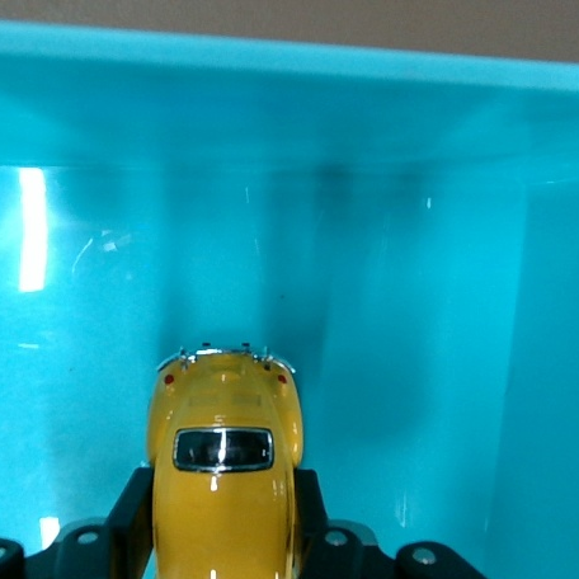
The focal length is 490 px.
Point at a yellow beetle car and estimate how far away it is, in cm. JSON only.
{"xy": [224, 431], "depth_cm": 13.9}
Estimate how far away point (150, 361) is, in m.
0.173
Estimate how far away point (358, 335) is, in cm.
18.3
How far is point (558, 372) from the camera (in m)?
0.177
